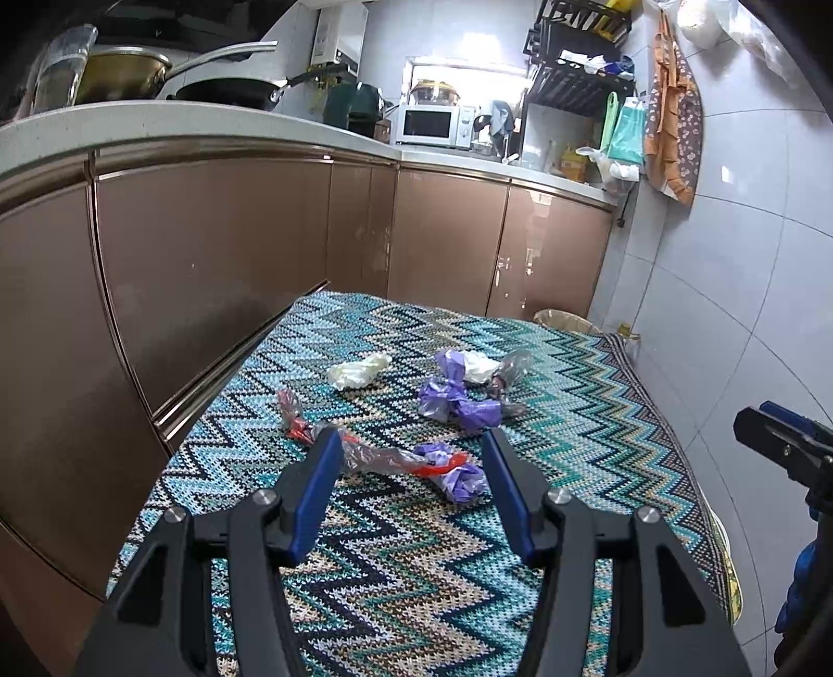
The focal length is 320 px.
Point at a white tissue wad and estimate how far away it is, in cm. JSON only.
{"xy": [348, 374], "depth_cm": 34.3}
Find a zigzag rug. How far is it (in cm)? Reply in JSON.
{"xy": [409, 584], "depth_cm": 18.1}
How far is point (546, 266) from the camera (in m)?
1.215
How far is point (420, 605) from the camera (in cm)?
16.7
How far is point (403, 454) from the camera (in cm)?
23.9
